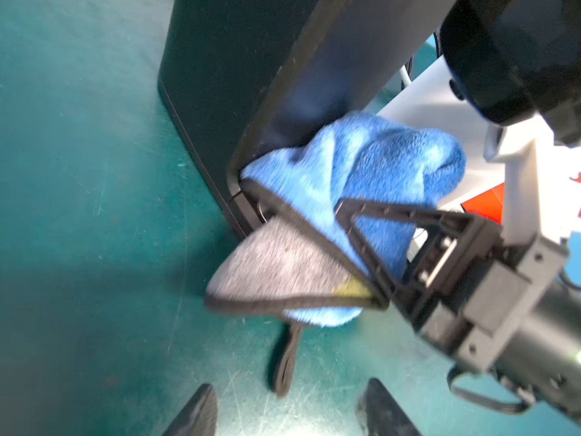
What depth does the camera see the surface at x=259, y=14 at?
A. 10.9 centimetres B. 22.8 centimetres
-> A. 10.9 centimetres
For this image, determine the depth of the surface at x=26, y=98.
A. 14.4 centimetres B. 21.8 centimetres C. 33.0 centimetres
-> A. 14.4 centimetres
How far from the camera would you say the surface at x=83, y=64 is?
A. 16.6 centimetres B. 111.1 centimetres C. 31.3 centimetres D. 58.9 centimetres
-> A. 16.6 centimetres
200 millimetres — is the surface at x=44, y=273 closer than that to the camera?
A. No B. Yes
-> B. Yes
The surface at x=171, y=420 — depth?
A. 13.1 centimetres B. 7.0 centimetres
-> A. 13.1 centimetres
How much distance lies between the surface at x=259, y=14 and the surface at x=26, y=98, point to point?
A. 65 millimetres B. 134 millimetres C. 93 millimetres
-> B. 134 millimetres
